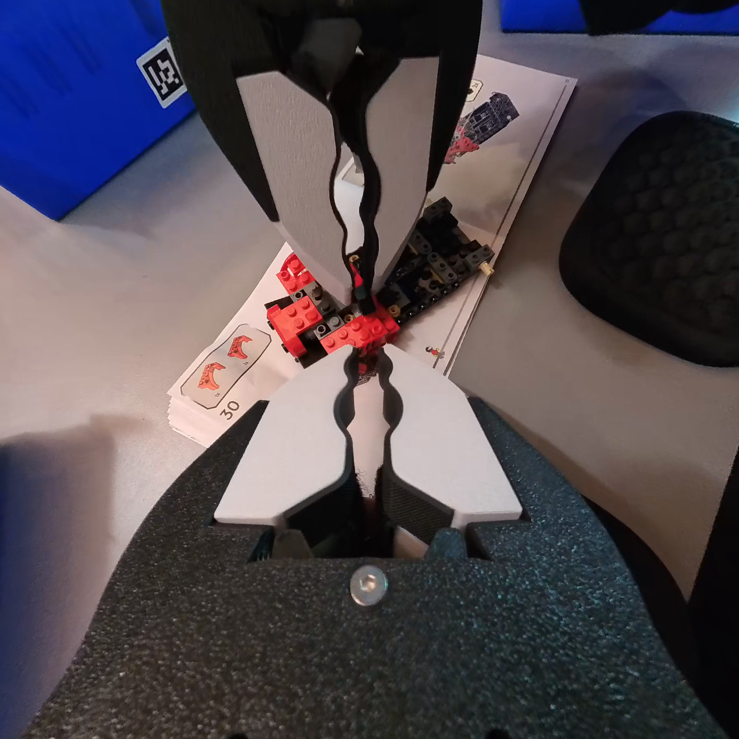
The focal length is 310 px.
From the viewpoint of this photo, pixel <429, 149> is 11.8 cm away.
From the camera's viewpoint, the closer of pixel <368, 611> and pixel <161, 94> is pixel <368, 611>.
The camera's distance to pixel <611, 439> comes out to 16.1 cm.
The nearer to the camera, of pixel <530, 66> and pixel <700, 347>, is pixel <700, 347>.
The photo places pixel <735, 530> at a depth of 13.9 cm.
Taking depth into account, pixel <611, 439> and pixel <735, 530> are 5.7 cm apart.
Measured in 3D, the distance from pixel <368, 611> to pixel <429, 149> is 14.2 cm.
